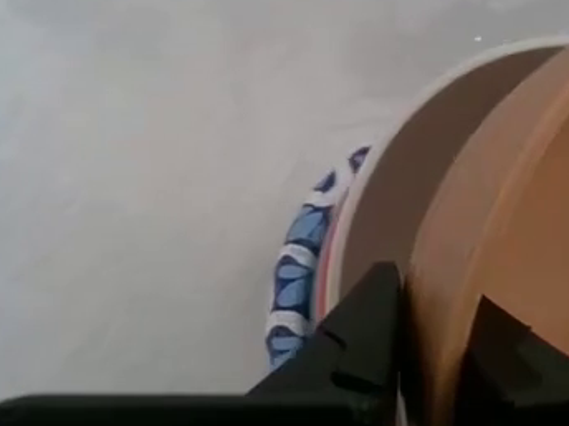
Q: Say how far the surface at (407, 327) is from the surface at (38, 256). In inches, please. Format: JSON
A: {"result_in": 10.2}
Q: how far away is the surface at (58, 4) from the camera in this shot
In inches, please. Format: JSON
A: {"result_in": 14.0}
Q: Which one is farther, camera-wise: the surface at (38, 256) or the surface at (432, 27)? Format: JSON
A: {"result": "surface at (432, 27)"}
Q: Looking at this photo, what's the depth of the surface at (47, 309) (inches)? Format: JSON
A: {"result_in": 11.5}
